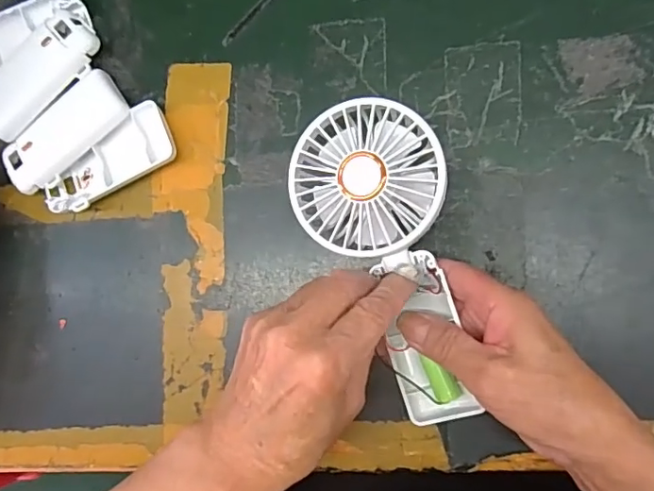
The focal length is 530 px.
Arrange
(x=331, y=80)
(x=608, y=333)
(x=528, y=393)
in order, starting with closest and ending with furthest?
(x=528, y=393), (x=608, y=333), (x=331, y=80)

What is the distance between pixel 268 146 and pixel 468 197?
0.133 metres

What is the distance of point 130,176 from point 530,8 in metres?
0.275

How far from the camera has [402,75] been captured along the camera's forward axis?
338 mm

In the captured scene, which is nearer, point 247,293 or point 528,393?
point 528,393

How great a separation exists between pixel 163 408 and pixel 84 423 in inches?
2.37

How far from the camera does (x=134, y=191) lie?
0.366 meters

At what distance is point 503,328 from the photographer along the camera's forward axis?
0.270 m

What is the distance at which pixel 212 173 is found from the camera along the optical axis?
354 millimetres

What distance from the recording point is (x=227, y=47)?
0.358 m

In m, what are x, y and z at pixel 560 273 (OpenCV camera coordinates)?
(0.139, 0.017, 0.317)

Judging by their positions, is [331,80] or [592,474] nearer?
[592,474]

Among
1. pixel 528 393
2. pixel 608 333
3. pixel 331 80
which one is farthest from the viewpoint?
pixel 331 80

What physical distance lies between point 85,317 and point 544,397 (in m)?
0.296

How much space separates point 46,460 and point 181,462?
0.162 meters

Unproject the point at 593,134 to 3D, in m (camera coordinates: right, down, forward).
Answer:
(0.159, -0.066, 0.318)

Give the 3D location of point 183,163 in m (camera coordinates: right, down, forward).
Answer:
(-0.097, -0.055, 0.358)

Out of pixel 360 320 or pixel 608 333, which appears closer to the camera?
pixel 360 320

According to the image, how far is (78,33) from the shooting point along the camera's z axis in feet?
1.159

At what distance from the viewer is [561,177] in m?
0.320

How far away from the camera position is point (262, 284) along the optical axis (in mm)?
349

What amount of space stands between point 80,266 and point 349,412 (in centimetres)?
22.2

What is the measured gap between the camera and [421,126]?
0.287 metres
